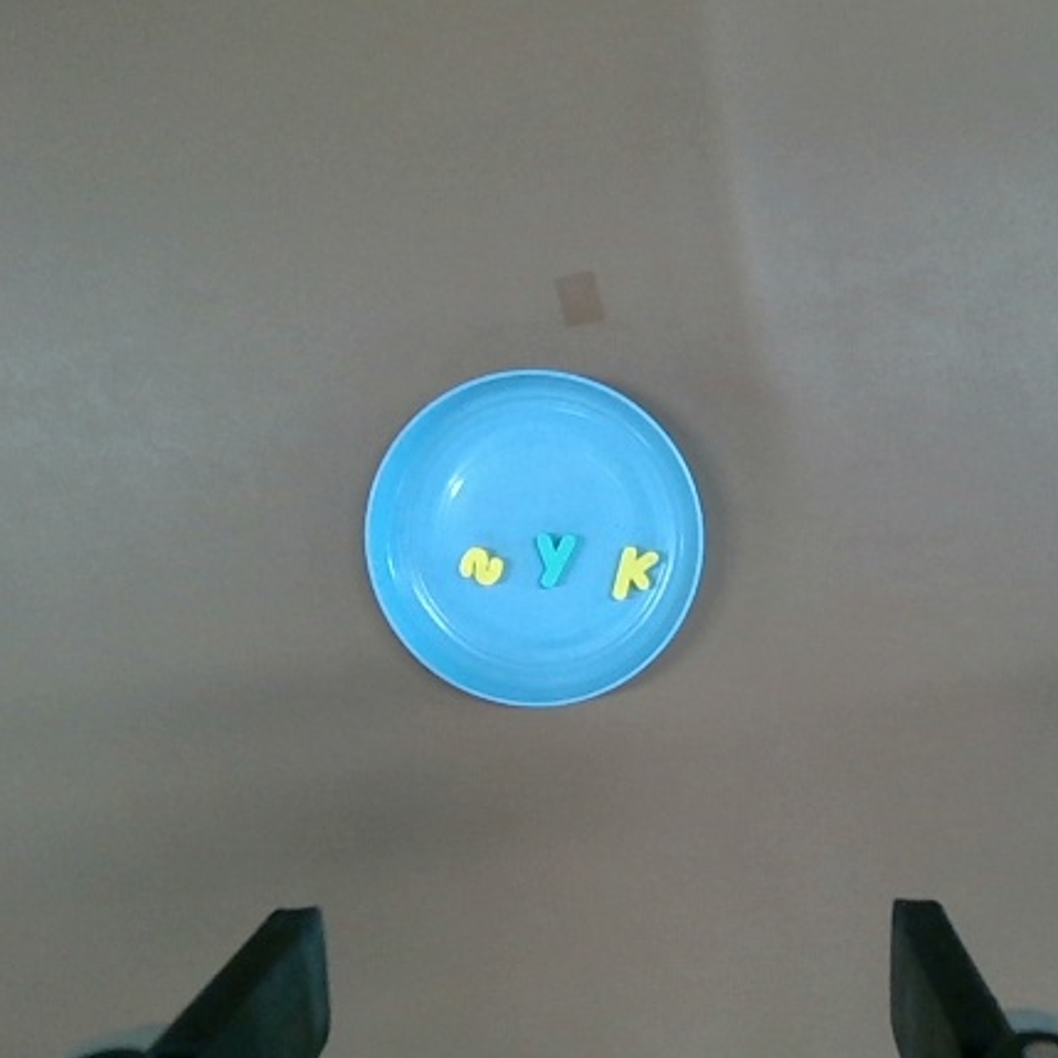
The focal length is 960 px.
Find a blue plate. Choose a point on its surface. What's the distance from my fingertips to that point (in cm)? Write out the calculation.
Where the fingertips would meet: pixel (613, 922), depth ≈ 16.4 cm
Blue plate: pixel (521, 457), depth ≈ 57.5 cm
Ahead = object depth - fingertip depth = 57.5 - 16.4 = 41.1 cm
Right of the fingertips ≈ -8.1 cm
Down from the fingertips ≈ -12.4 cm
Total distance = sqrt(ahead^2 + right^2 + down^2) = sqrt(41.1^2 + (-8.1)^2 + (-12.4)^2) = 43.7 cm
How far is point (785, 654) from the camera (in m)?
0.592
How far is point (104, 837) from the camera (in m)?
0.604
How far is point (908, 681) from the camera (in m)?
0.594
